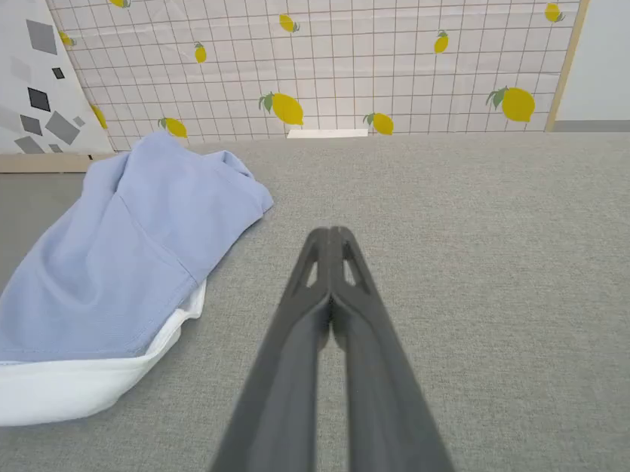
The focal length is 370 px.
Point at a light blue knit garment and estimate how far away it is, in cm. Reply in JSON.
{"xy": [121, 264], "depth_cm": 24.2}
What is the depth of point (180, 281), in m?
0.263
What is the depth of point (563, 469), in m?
0.178
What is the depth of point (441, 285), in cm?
26.6
